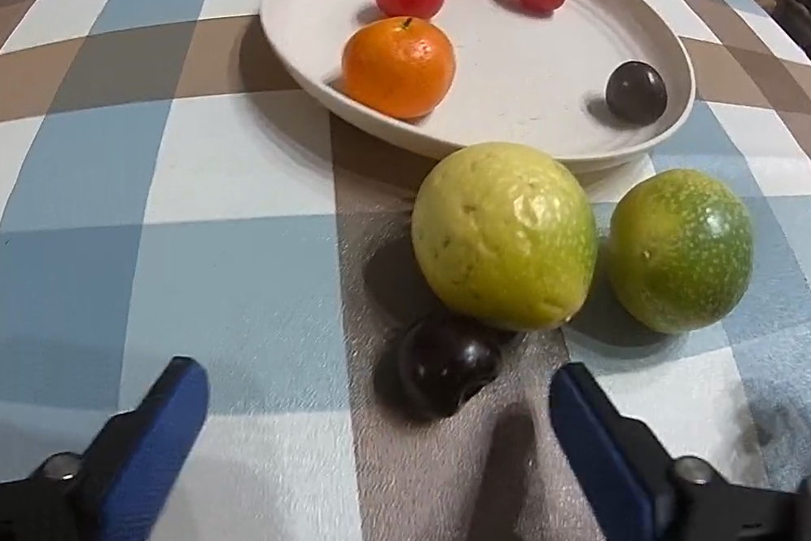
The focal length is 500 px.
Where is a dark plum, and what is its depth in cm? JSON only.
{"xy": [445, 374], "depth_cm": 11.5}
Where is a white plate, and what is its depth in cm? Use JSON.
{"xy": [554, 101], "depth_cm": 20.0}
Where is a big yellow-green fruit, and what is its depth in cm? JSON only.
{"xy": [505, 235], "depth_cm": 11.0}
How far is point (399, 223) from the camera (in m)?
0.164
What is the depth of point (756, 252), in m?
0.164
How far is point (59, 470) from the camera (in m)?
0.064
